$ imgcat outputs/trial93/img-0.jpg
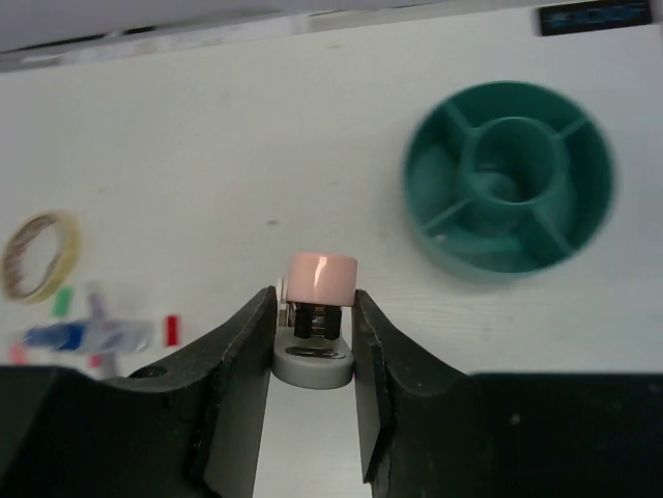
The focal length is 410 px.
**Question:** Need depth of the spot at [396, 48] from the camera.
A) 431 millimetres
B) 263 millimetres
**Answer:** A

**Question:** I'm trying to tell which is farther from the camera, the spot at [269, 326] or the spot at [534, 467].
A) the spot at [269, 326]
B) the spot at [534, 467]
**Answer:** A

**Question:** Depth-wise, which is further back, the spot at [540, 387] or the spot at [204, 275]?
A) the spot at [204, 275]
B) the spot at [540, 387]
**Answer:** A

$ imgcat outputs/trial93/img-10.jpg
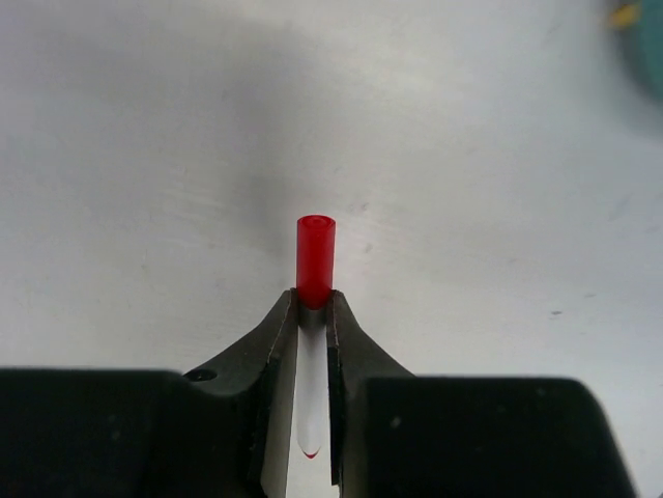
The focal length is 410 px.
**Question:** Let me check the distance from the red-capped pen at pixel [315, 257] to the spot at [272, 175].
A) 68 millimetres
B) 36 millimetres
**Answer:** A

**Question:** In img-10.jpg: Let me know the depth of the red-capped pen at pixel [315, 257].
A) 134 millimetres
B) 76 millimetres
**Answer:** A

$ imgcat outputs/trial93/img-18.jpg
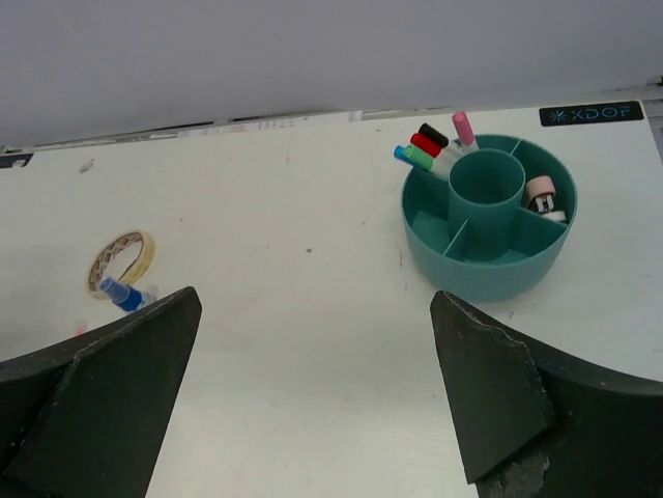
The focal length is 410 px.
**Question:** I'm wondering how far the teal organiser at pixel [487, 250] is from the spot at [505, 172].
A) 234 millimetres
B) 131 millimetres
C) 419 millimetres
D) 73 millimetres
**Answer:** D

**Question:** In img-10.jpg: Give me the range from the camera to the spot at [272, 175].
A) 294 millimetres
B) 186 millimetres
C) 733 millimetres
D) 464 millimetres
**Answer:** B

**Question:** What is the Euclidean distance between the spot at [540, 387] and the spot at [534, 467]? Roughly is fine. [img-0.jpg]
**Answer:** 6 millimetres

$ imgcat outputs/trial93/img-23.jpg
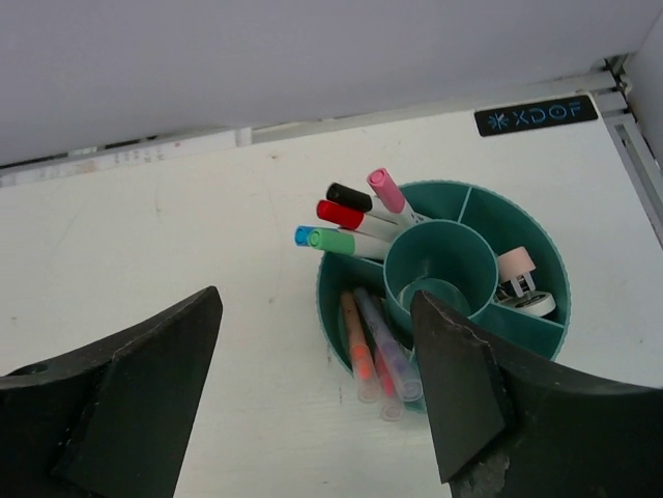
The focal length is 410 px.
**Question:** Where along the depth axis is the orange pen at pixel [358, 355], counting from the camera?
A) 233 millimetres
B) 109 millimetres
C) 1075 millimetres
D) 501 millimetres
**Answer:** A

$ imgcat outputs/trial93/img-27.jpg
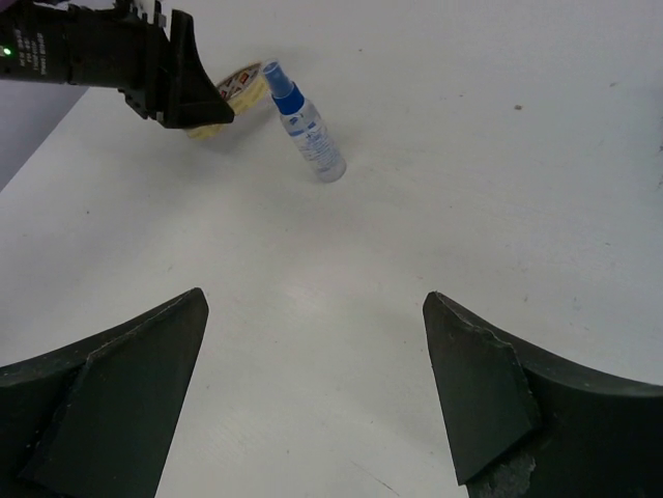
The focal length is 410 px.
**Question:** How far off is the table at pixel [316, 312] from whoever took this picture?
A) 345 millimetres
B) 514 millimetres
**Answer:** A

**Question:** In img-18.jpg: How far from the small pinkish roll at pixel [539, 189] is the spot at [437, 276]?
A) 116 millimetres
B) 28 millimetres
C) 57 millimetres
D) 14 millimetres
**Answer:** A

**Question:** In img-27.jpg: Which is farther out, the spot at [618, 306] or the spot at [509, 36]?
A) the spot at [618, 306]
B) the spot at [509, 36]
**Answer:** B

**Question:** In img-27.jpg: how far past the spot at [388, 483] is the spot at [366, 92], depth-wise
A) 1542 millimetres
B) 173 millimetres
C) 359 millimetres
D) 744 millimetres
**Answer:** B

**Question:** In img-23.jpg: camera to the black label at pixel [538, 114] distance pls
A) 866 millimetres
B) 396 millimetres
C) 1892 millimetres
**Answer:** B

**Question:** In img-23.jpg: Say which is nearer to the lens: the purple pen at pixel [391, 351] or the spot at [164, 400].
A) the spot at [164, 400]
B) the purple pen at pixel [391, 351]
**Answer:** A

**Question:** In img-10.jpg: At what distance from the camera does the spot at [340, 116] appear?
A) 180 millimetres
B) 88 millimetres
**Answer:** A

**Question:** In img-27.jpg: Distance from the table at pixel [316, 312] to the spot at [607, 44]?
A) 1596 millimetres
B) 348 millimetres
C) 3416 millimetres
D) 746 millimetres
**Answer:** B

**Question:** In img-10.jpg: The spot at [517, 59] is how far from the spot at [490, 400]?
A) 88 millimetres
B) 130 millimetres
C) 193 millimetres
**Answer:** C

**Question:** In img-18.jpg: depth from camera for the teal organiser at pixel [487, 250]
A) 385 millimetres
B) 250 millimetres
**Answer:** A

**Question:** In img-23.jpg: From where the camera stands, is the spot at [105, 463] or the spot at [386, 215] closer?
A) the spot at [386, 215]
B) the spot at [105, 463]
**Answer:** B

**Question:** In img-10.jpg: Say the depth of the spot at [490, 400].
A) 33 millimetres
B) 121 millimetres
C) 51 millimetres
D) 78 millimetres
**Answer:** A

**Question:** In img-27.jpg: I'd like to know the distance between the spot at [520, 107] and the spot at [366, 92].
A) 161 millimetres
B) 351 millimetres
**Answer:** A

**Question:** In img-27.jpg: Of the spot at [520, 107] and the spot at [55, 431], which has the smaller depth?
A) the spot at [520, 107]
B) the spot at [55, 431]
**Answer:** B

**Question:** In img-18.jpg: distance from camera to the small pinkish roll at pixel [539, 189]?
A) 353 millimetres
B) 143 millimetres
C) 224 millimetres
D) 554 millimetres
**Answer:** A

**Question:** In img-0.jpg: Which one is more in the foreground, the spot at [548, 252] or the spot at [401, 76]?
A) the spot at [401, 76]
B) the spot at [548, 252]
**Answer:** B

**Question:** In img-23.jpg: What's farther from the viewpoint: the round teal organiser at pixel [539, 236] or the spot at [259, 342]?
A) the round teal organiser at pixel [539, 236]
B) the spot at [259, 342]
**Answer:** B

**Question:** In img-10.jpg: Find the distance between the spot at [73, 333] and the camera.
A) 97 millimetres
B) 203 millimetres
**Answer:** B

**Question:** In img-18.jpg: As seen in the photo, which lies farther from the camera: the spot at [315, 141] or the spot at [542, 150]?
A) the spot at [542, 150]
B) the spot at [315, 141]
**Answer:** B

